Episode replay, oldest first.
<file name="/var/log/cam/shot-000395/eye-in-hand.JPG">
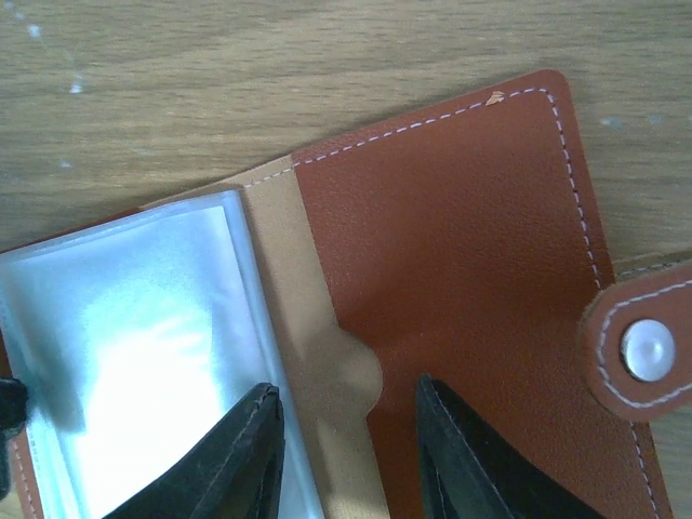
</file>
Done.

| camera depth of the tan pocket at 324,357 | 4 in |
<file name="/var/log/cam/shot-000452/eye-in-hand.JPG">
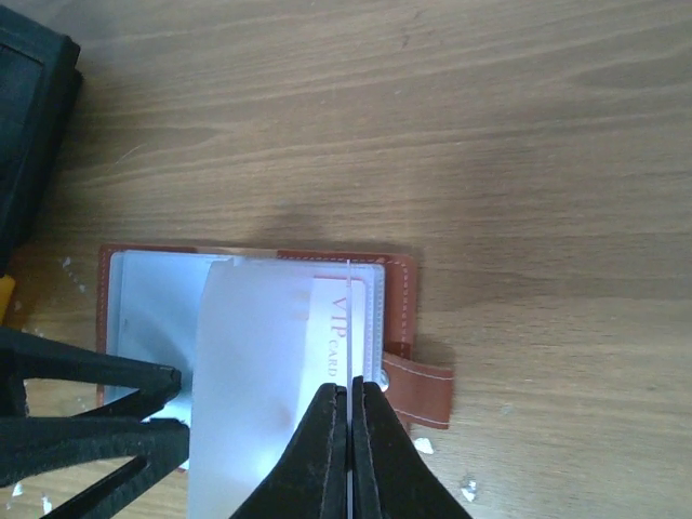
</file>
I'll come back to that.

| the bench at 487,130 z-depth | 6 in |
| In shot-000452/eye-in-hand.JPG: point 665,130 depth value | 5 in |
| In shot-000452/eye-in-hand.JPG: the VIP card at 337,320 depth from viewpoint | 6 in |
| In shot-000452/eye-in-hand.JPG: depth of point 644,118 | 5 in |
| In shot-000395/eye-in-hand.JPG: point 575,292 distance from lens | 3 in |
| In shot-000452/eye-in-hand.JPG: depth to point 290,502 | 2 in |
